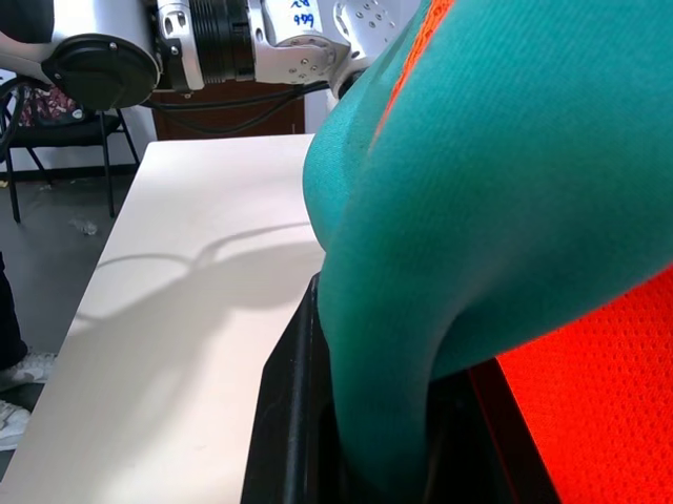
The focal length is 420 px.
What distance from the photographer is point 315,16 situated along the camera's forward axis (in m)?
0.28

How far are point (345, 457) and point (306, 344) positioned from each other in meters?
0.02

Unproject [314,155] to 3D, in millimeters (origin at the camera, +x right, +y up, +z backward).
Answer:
(-4, 22, -95)

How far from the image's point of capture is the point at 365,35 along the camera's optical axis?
295 mm

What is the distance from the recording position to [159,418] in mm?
259

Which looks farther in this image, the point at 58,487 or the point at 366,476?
the point at 58,487

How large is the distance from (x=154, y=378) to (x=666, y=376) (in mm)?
284

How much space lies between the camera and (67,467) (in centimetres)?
23.3

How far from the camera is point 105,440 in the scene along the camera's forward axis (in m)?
0.25

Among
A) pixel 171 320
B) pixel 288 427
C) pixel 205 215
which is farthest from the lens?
pixel 205 215

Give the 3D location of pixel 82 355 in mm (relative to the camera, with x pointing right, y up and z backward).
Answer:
(-181, -76, -300)

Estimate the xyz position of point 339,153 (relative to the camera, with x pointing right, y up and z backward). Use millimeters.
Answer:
(2, 21, -90)

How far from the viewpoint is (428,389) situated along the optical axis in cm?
6.3

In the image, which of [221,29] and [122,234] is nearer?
[221,29]

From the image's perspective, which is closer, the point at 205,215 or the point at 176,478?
the point at 176,478

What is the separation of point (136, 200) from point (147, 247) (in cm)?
11.7

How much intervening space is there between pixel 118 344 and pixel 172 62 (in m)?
0.21

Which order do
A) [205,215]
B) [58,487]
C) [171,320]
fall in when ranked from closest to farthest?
1. [58,487]
2. [171,320]
3. [205,215]

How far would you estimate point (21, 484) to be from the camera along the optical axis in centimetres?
22.4

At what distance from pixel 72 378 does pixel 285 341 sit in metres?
0.28

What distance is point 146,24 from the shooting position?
10.20 inches

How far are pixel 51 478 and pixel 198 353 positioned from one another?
0.357ft

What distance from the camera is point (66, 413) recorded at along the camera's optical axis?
0.26 m
